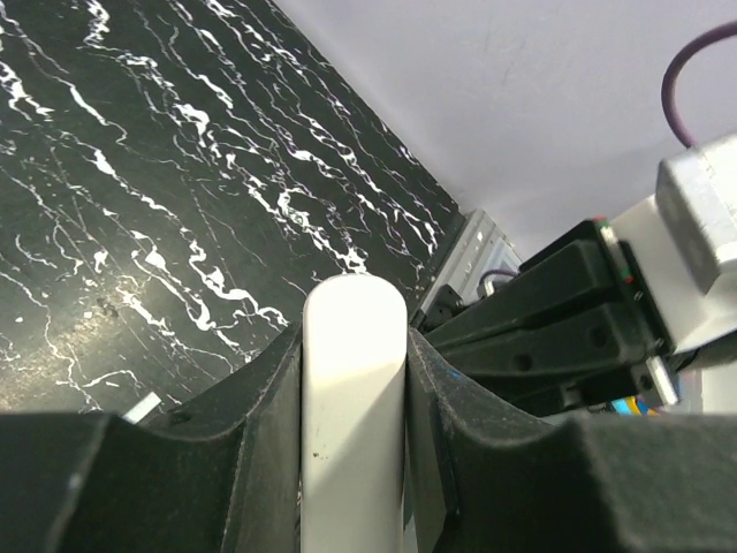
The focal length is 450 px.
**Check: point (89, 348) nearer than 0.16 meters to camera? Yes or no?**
No.

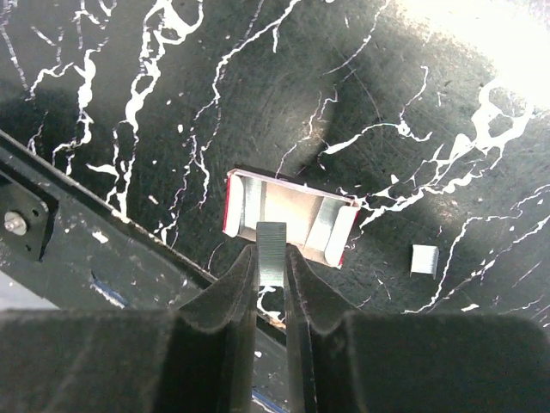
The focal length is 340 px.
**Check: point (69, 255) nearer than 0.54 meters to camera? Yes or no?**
Yes.

